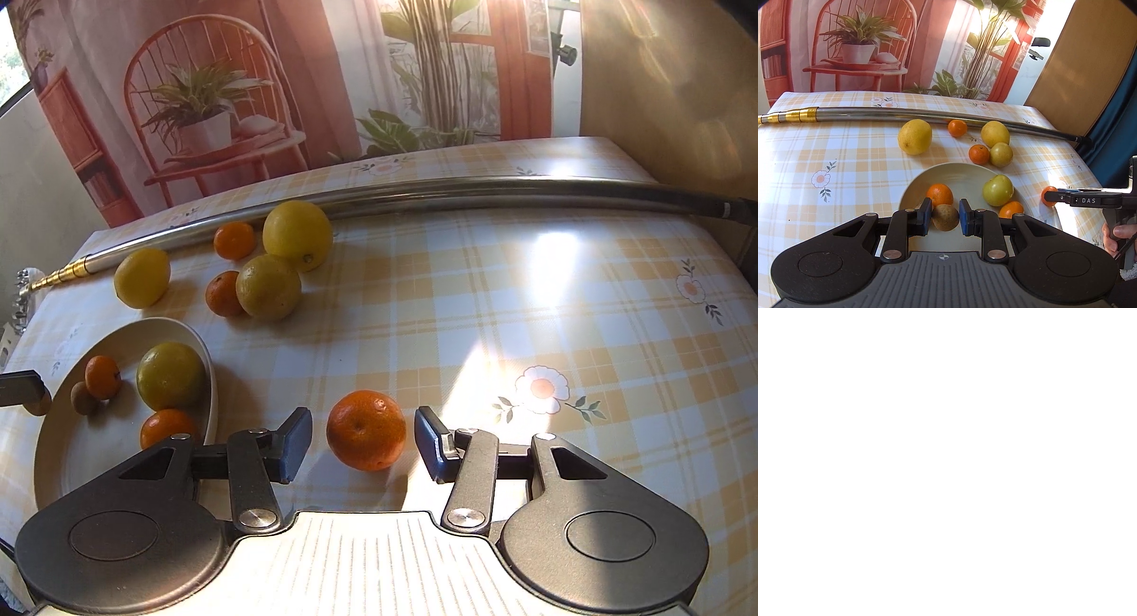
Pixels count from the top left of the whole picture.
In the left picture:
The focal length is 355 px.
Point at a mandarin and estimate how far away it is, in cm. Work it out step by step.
Pixel: (365, 428)
Opposite edges: (327, 421), (406, 439)
Apparent span = sqrt((406 - 327)^2 + (439 - 421)^2) = 81 px
Real span ≈ 3.2 cm
Distance from the camera = focal length * real span / apparent span = 355 * 3.2 / 81 = 14.0 cm
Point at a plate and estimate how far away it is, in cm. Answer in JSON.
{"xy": [208, 373], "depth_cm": 20.8}
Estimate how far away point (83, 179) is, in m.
0.730
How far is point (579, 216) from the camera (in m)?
0.254
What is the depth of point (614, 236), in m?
0.232
